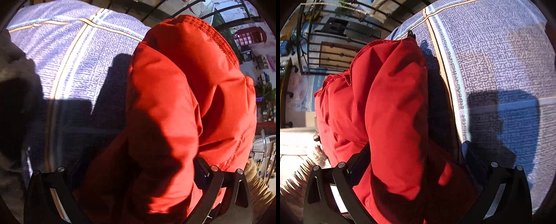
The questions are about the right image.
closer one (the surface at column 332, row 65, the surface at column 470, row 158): The surface at column 470, row 158.
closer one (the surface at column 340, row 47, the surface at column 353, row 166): The surface at column 353, row 166.
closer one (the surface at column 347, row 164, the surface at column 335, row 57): The surface at column 347, row 164.
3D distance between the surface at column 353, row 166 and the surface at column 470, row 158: 10.5 cm.
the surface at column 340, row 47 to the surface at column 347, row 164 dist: 100.9 cm.
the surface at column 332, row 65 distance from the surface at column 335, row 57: 16.5 cm.
